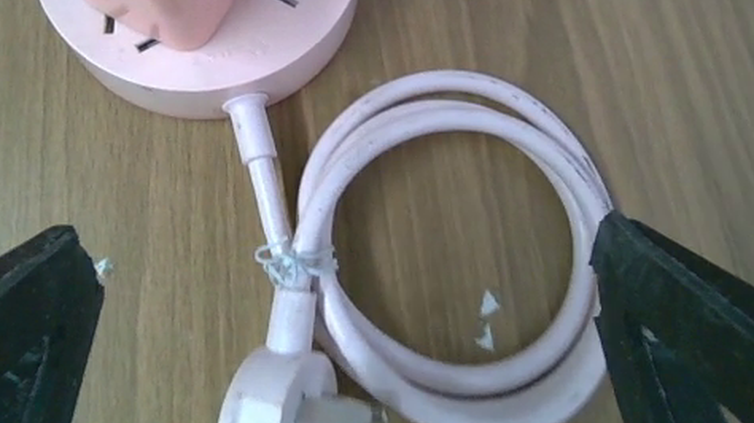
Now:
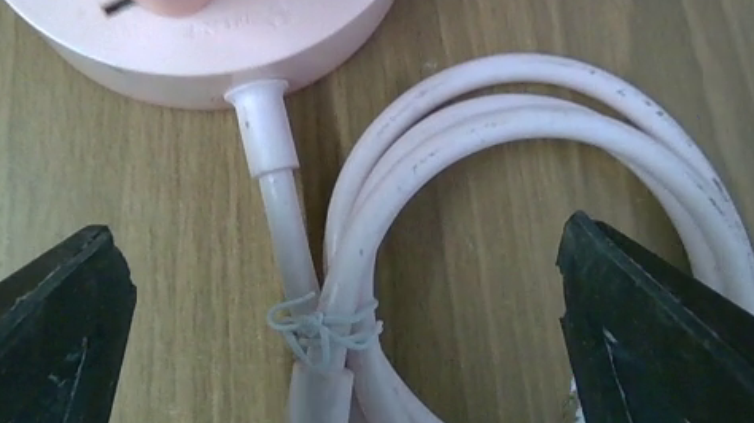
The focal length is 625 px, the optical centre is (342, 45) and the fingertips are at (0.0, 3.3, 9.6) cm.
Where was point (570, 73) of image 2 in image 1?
[476, 84]
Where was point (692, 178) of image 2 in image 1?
[566, 157]
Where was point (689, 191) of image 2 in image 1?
[563, 167]
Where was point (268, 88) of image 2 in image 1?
[253, 99]
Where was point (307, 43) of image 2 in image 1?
[279, 67]
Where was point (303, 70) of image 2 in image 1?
[278, 87]
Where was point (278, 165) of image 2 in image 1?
[260, 154]
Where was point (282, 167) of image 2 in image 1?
[263, 155]
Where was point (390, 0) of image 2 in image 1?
[342, 34]
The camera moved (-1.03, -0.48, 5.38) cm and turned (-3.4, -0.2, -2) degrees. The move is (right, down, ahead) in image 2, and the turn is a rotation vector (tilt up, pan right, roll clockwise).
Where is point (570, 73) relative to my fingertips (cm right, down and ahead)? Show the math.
In image 1: (476, 84)
Lens distortion: small
Corrected for the turn = (476, 84) rotated by (3.4, 0.2, 2) degrees = (477, 52)
Parallax in x = 477 - 570 = -93 px
Pixels from centre = 477 - 342 = 135 px
Depth = (focal length * move right - pixels from centre * move ahead) / parallax = (625 * (-1.03) - 135 * 5.38) / (-93) = (-643.75 - 726.3) / (-93) = -1370.05 / (-93) = 14.7 cm
Right of the camera = (x - centre x) * depth / focal length = (570 - 342) * 14.7 / 625 = 5.4 cm
Down from the camera = (y - centre y) * depth / focal length = (73 - 45) * 14.7 / 625 = 0.7 cm
From the fingertips = (right, down, depth) - fingertips = (5.4, 0.7, 14.7) - (0.0, 3.3, 9.6) = (5.4, -2.6, 5.1) cm
Between the fingers? no
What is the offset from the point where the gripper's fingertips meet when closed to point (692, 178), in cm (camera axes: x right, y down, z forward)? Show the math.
In image 1: (566, 157)
Lens distortion: small
Corrected for the turn = (566, 157) rotated by (3.4, 0.2, 2) degrees = (563, 127)
Parallax in x = 563 - 692 = -129 px
Pixels from centre = 563 - 342 = 221 px
Depth = (focal length * move right - pixels from centre * move ahead) / parallax = (625 * (-1.03) - 221 * 5.38) / (-129) = (-643.75 - 1188.98) / (-129) = -1832.73 / (-129) = 14.2 cm
Right of the camera = (x - centre x) * depth / focal length = (692 - 342) * 14.2 / 625 = 8.0 cm
Down from the camera = (y - centre y) * depth / focal length = (178 - 45) * 14.2 / 625 = 3.0 cm
From the fingertips = (right, down, depth) - fingertips = (8.0, 3.0, 14.2) - (0.0, 3.3, 9.6) = (8.0, -0.3, 4.6) cm
Between the fingers? no
